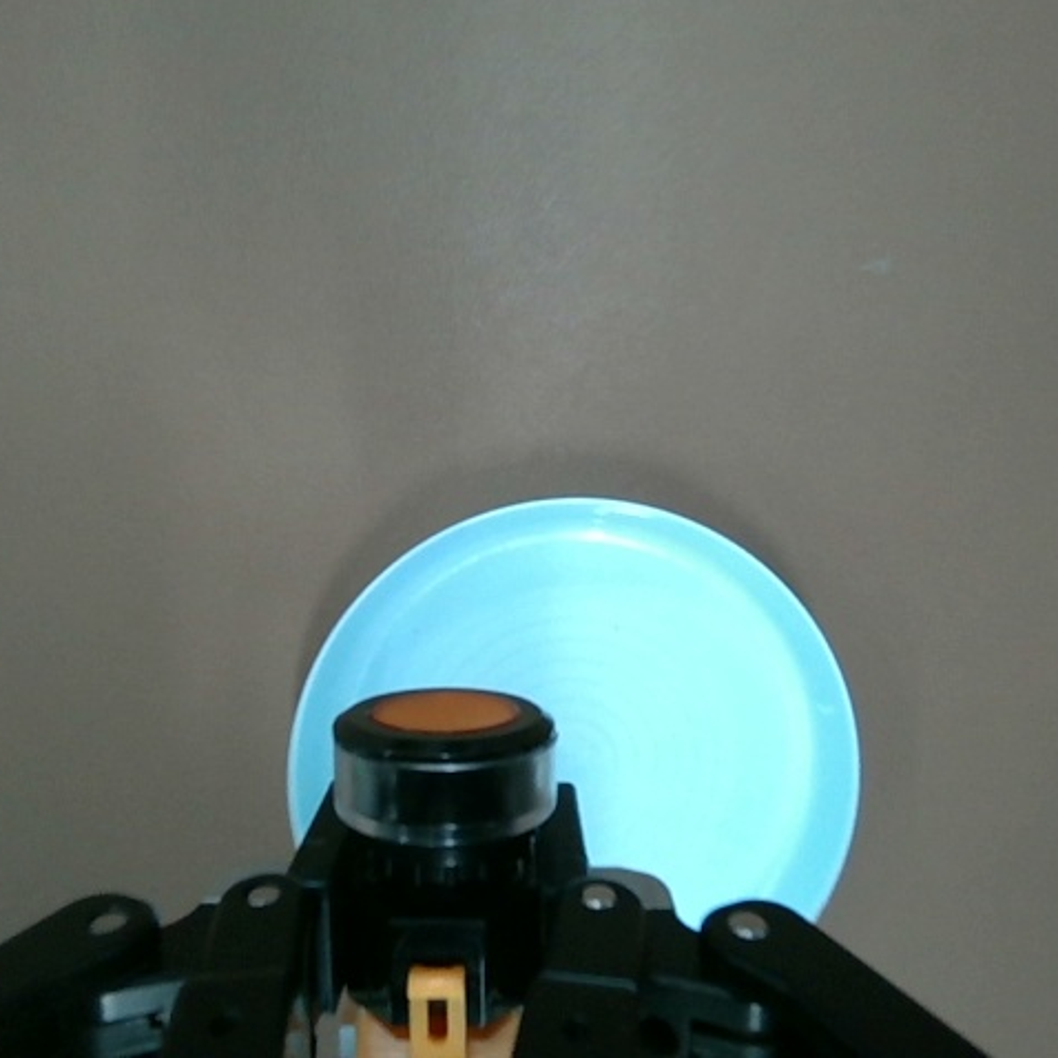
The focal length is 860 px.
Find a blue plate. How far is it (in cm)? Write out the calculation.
Location: (687, 680)
Edge pixels: (328, 640), (858, 756)
Apparent span = sqrt((858 - 328)^2 + (756 - 640)^2) = 543 px
Actual span ≈ 17.8 cm
Distance = focal length * actual span / apparent span = 860 * 17.8 / 543 = 28.2 cm
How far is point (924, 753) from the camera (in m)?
0.30
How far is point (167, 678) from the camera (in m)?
0.29
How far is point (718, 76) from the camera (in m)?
0.28
